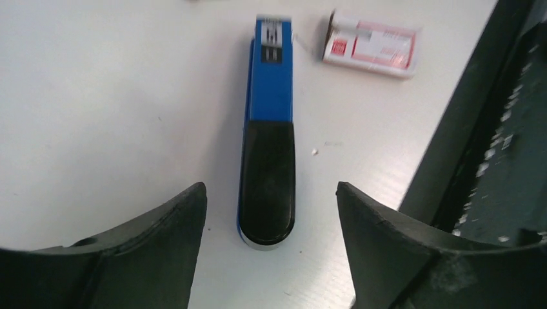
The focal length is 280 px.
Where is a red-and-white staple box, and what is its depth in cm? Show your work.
Position in the image: (373, 46)
Opposite edges: (326, 35), (415, 54)
Apparent span = sqrt((415 - 326)**2 + (54 - 35)**2) = 91 px
Physical span ~ 6.7 cm
Distance = focal length * physical span / apparent span = 280 * 6.7 / 91 = 20.6 cm
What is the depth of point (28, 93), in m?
0.198
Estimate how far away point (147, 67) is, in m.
0.206
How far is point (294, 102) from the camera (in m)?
0.206
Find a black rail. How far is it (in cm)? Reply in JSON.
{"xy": [490, 129], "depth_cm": 21.0}
